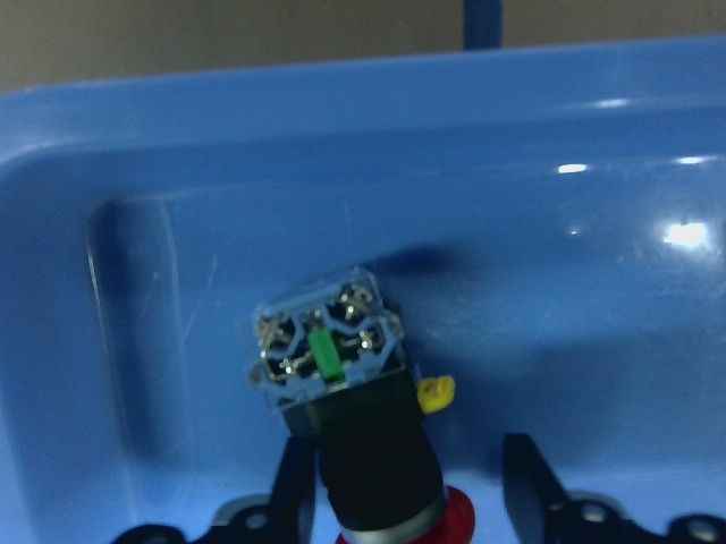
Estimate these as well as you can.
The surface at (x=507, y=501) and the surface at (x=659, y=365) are 0.07 metres apart.
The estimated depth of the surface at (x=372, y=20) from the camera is 0.14 metres.
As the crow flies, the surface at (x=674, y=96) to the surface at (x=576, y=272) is 0.05 metres.
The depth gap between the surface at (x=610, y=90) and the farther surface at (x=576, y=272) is 0.03 metres.
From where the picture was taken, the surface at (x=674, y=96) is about 0.12 metres away.
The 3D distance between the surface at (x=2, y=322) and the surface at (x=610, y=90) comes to 0.15 metres.
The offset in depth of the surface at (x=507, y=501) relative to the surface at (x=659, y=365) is -0.04 metres.
